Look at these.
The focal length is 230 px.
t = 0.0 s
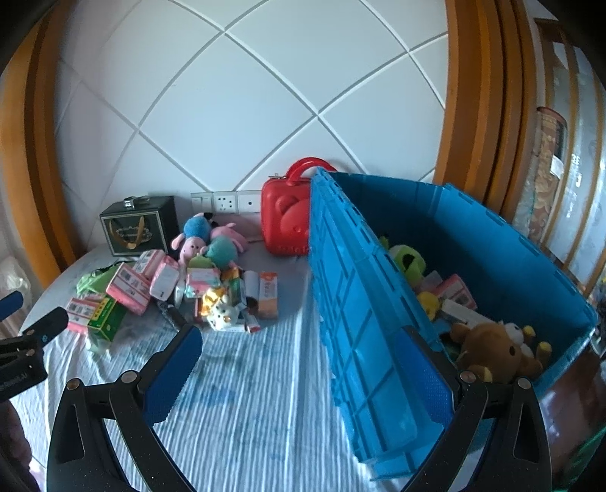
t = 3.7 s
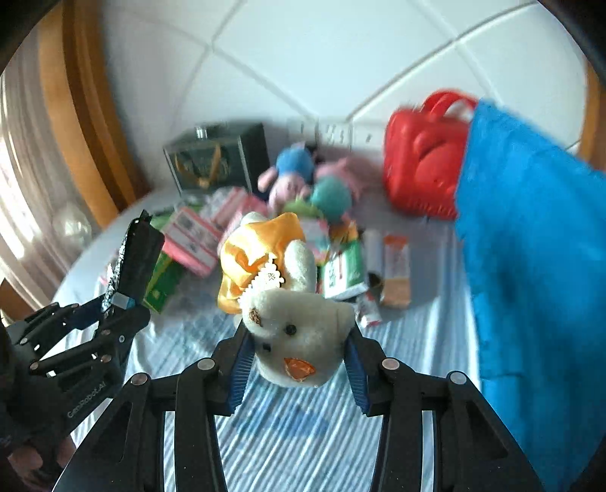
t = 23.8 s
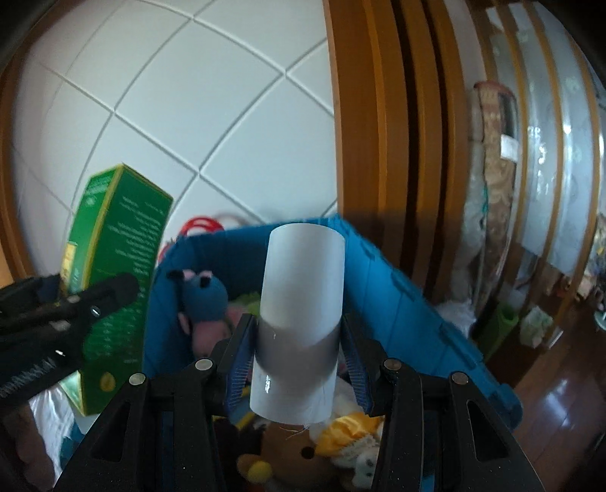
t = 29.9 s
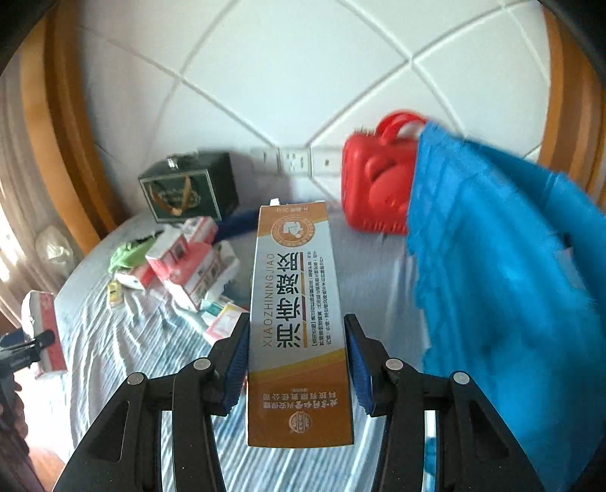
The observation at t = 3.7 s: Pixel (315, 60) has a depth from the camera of 0.39 metres.
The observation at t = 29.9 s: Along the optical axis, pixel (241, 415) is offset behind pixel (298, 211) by 0.10 metres.
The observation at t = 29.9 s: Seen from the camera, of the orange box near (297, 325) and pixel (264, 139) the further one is pixel (264, 139).
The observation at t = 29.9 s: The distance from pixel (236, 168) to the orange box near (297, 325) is 0.60 metres.
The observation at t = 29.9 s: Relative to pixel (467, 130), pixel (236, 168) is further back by 0.21 metres.
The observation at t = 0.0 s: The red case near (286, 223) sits 0.64 metres from the camera.
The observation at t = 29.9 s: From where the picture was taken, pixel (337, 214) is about 0.59 metres away.
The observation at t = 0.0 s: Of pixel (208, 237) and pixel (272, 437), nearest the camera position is pixel (272, 437).
